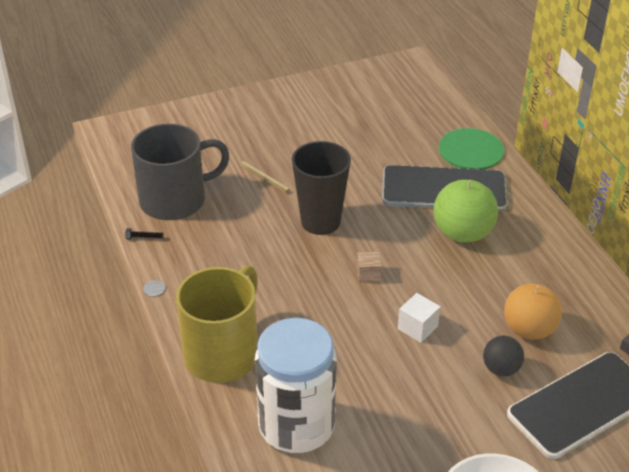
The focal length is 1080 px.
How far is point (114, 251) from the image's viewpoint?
227.0cm

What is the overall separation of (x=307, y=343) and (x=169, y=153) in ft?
1.41

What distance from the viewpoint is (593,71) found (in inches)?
60.92

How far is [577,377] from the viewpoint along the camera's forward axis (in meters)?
1.12

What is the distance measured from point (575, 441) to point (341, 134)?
55.5cm

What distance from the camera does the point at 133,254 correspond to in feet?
4.16

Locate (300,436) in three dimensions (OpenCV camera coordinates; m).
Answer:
(-0.013, 0.192, 1.034)

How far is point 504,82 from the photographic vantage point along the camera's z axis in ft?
8.97

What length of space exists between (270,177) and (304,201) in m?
0.12

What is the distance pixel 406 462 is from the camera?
1050mm

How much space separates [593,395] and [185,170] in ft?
1.73

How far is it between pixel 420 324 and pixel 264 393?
0.22m

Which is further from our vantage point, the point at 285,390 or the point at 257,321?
the point at 257,321

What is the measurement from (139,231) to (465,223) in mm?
384

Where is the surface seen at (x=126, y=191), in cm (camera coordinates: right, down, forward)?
(-23.5, -5.6, 135.1)

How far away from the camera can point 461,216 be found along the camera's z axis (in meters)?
1.24

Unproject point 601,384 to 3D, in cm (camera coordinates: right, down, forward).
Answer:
(29.6, 15.3, 111.2)

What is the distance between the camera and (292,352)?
994mm

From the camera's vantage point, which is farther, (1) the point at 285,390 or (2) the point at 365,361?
(2) the point at 365,361

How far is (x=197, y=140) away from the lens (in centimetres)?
129.3
